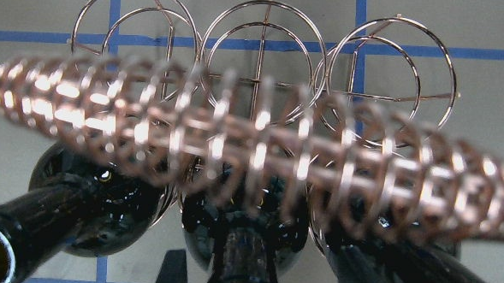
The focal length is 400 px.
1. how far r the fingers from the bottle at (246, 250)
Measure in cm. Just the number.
1.5
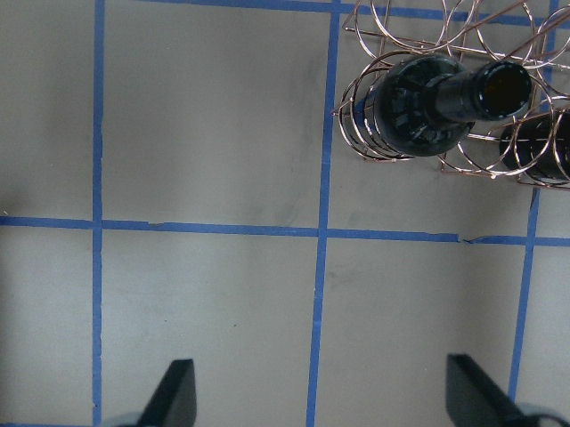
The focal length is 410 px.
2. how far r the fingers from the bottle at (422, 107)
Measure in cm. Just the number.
18.1
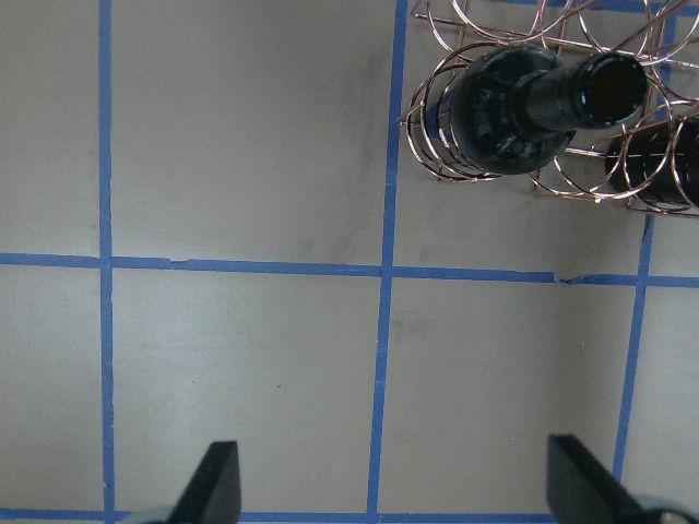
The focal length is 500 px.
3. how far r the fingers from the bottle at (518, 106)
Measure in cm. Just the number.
17.8
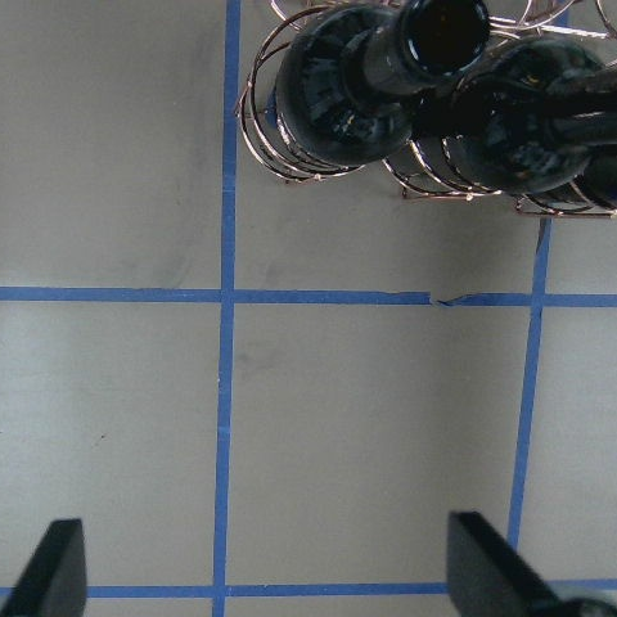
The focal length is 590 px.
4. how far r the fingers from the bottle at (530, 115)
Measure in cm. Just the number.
21.3
